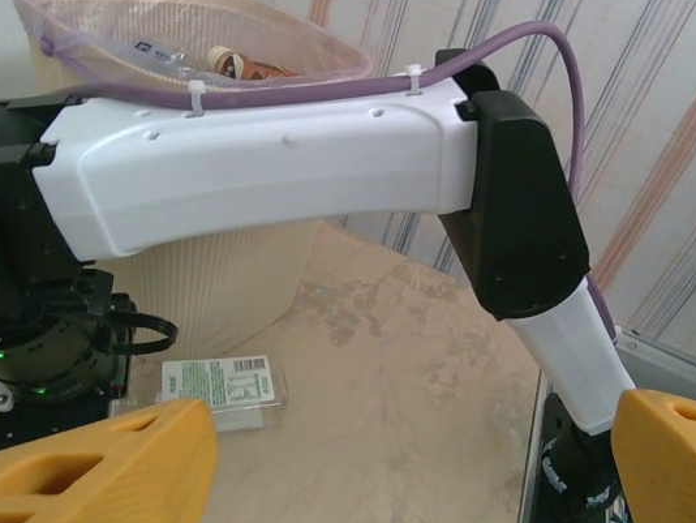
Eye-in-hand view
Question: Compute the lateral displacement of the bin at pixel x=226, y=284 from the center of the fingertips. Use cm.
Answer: 16.4 to the left

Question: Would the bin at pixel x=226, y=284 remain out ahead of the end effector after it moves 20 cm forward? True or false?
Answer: True.

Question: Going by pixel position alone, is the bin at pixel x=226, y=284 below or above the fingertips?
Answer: Above.

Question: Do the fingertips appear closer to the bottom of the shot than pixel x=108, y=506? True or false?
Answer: False.

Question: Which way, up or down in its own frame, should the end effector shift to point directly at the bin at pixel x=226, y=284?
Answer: down

